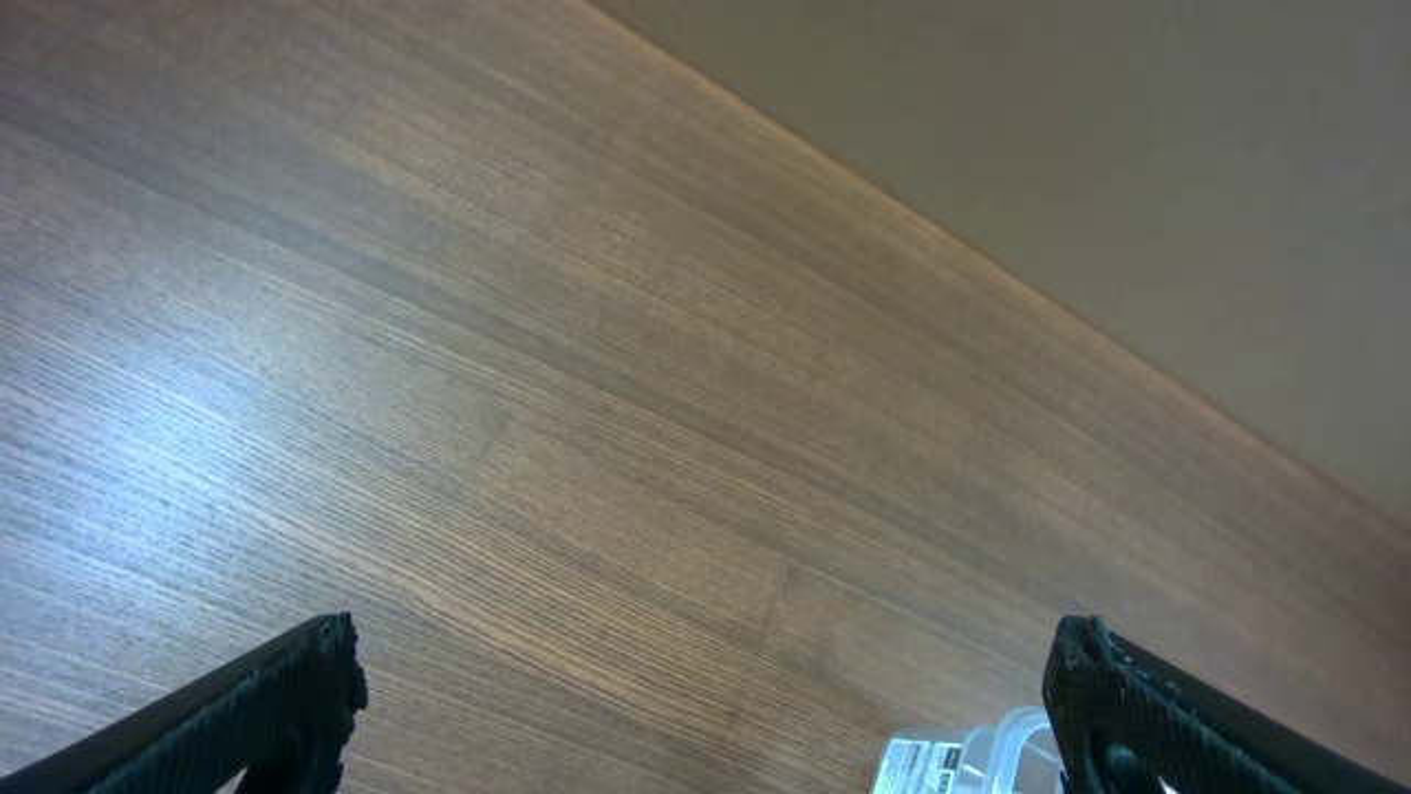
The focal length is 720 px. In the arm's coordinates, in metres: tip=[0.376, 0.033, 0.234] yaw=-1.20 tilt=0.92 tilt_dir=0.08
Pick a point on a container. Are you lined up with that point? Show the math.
Container: pixel (997, 759)
Going straight down, the gripper lands at: (496, 688)
Error right in the picture ≈ 0.183 m
Error up in the picture ≈ -0.024 m
Picture right, in the arm's axes = (cos(yaw), sin(yaw)) = (cos(-1.20), sin(-1.20)) = (0.362, -0.932)
Picture up, in the arm's axes = (-sin(yaw), cos(yaw)) = (0.932, 0.362)
Move = error right × picture right + error up × picture up = 0.183 × (0.362, -0.932) + (-0.024) × (0.932, 0.362) = (0.044, -0.179) m
Goal = tip + move = (0.376, 0.033) + (0.044, -0.179) = (0.420, -0.146) m
Length of the move = √(0.044² + (-0.179)²) = 0.184 m
Lined up (within 0.02 m)? 0.184 ≥ 0.02, so no
